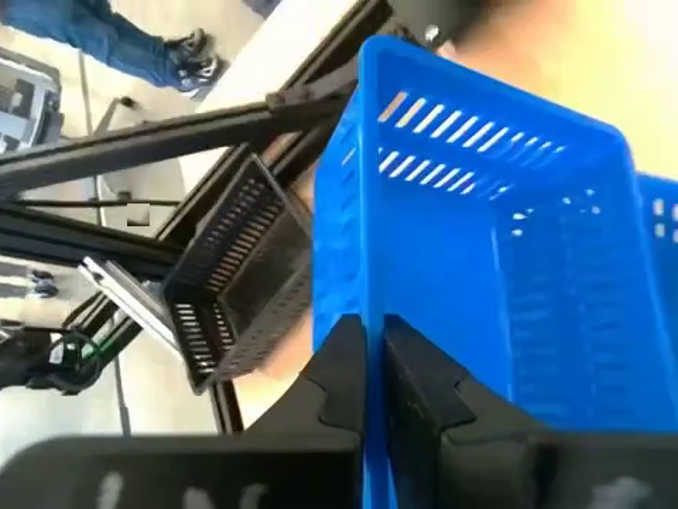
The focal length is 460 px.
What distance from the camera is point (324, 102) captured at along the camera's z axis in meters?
0.319

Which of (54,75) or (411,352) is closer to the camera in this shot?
(411,352)

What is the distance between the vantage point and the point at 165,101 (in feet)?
6.773

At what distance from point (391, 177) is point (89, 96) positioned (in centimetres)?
296.7

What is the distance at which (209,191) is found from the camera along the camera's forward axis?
0.423 m

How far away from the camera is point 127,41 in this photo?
1693mm

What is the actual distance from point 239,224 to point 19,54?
2389 mm

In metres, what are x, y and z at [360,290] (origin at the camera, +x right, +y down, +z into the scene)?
(0.005, 0.008, 0.100)

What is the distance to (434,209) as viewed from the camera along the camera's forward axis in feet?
0.591

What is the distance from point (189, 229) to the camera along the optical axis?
0.443 m

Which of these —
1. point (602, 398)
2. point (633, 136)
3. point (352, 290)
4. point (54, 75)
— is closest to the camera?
point (352, 290)

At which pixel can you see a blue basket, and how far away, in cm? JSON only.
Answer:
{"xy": [500, 255], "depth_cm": 18.9}

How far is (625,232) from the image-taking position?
6.22 inches

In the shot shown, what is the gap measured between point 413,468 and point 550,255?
13.0 cm

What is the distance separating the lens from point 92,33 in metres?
1.574

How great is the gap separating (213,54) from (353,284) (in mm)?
2056

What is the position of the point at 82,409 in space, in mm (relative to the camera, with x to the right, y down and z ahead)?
(-1221, 737, 2126)
